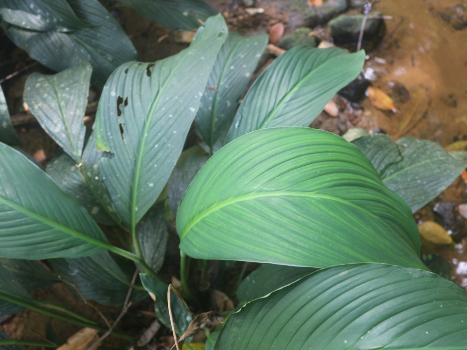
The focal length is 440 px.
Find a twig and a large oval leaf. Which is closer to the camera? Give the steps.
Twig: pixel (116, 321), depth ≈ 60.0 cm
Large oval leaf: pixel (294, 204), depth ≈ 38.4 cm
Depths: 38.4 < 60.0
Closer: large oval leaf
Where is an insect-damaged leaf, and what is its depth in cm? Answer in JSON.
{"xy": [150, 120], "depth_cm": 53.1}
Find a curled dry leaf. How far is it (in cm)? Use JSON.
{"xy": [73, 347], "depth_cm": 59.8}
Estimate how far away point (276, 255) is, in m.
0.375
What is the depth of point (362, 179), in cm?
39.9
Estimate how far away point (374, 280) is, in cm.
39.4
